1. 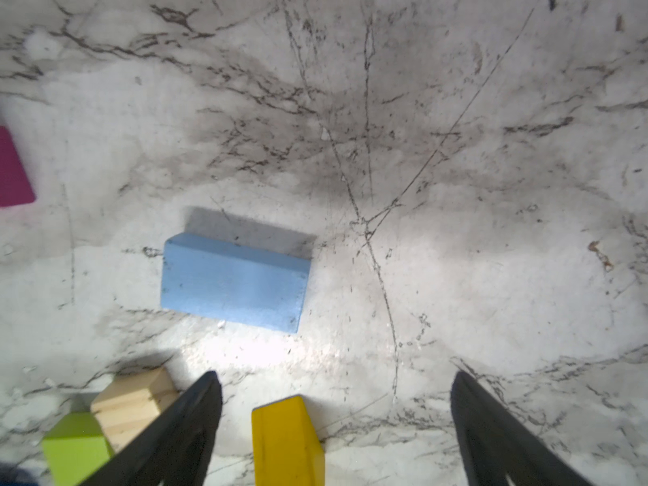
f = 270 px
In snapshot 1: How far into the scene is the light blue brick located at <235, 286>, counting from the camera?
119 mm.
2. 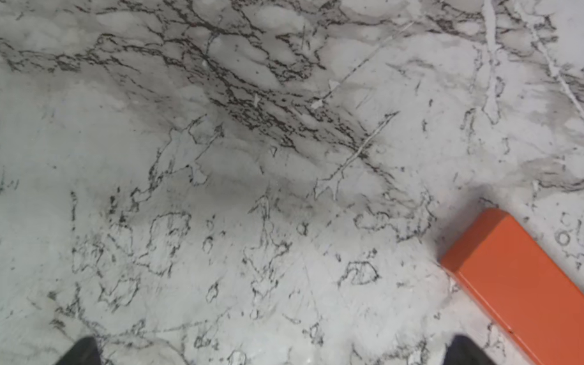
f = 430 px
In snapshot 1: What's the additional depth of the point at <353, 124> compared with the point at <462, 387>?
28 mm.
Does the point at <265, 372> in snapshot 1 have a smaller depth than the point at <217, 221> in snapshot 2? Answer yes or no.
Yes.
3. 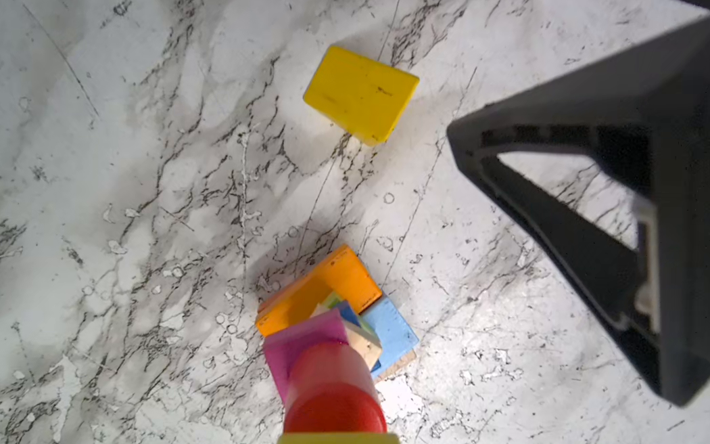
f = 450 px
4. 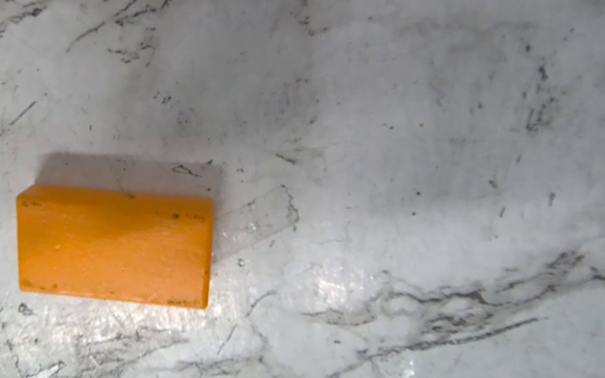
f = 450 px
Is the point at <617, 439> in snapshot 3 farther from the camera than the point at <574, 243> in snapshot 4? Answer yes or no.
Yes.
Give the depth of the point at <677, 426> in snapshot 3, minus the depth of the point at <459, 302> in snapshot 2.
98 mm.
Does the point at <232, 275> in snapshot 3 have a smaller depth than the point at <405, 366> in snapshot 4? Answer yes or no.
No.
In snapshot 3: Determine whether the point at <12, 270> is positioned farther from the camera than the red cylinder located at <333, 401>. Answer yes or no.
Yes.
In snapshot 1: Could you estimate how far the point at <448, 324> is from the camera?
137 mm.
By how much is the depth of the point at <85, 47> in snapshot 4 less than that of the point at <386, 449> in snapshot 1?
40 mm.
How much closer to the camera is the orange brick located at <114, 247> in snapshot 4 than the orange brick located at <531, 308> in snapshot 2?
51 mm.
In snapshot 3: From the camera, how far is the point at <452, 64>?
243 mm.
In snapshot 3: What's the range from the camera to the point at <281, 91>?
234 mm.
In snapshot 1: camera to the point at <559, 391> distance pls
146 mm.
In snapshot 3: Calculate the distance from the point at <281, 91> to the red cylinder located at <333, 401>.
160 mm.
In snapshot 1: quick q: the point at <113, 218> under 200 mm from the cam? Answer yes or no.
Yes.
